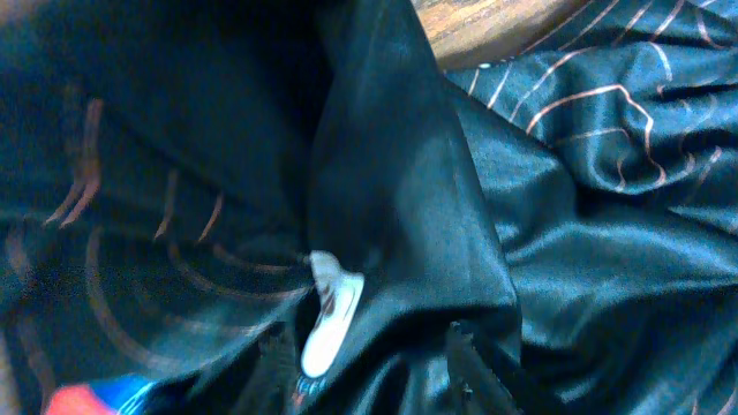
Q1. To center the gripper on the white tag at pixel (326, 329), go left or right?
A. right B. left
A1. B

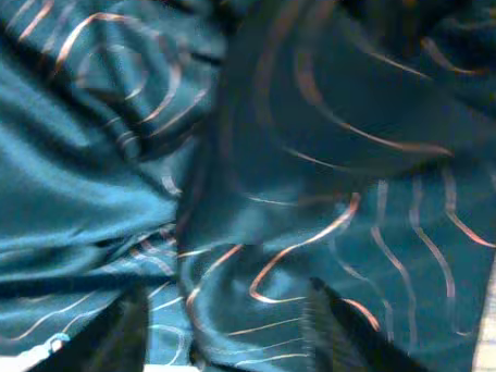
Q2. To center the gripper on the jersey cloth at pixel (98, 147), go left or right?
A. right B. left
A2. B

